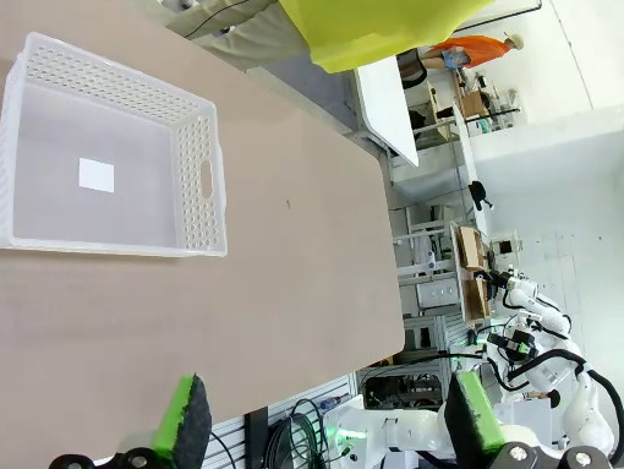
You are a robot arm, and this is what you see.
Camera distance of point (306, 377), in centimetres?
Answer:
78.9 cm
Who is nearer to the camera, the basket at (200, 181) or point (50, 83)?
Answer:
point (50, 83)
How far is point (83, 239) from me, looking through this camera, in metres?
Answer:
0.454 m
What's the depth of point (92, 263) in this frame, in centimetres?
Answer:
45.8 cm
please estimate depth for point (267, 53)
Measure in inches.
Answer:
52.6 in
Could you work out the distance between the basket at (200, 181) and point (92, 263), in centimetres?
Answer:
18.6 cm
